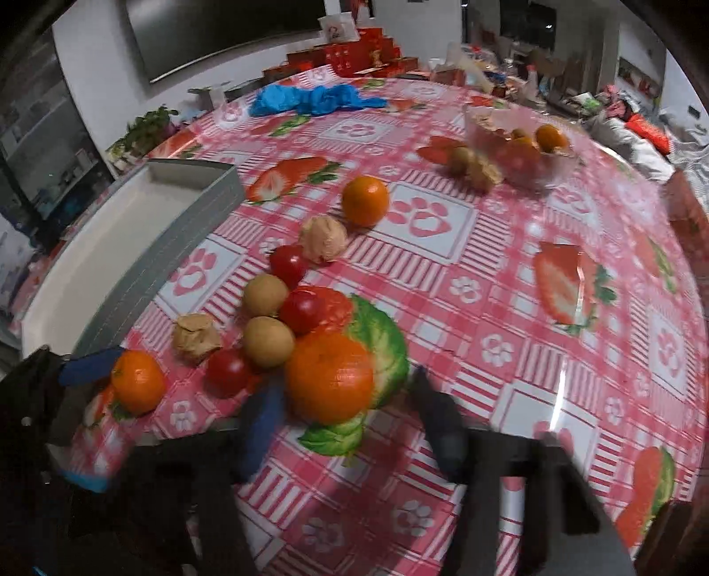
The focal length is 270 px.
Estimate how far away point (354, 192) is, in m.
0.164
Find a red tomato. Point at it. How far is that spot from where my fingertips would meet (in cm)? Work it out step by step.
Where the fingertips would meet: at (349, 378), depth ~ 12.9 cm
Red tomato: at (289, 265), depth ~ 15.0 cm
Ahead = object depth - fingertip depth = 15.0 - 12.9 = 2.1 cm
Right of the fingertips ~ -3.4 cm
Down from the fingertips ~ -5.8 cm
Distance = sqrt(ahead**2 + right**2 + down**2) = sqrt(2.1**2 + (-3.4)**2 + (-5.8)**2) = 7.0 cm
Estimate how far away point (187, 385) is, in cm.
13.5
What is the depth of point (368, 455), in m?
0.109
